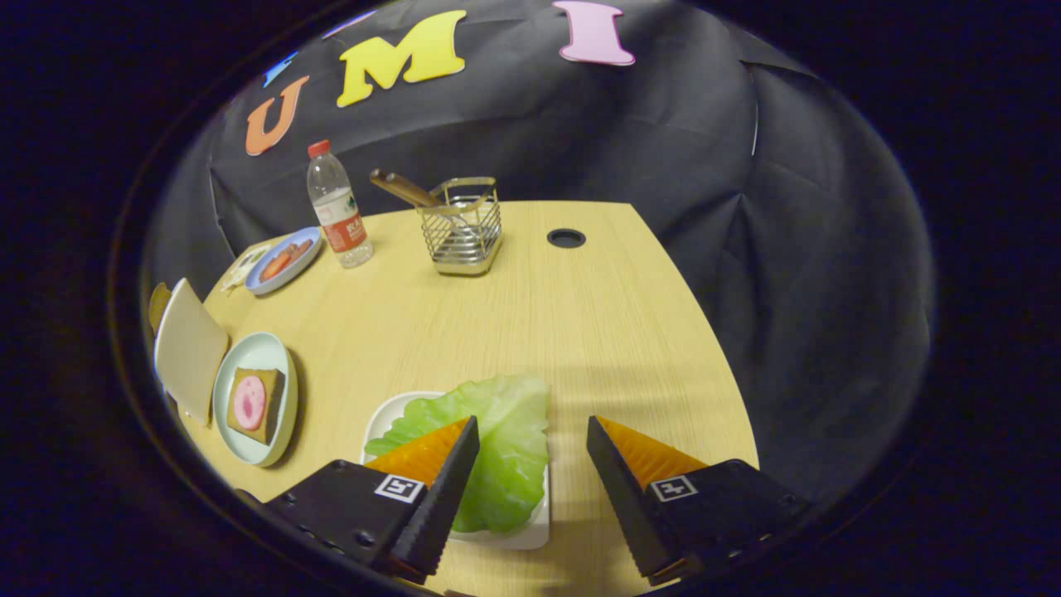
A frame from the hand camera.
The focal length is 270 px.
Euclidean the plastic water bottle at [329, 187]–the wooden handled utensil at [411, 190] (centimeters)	17.6
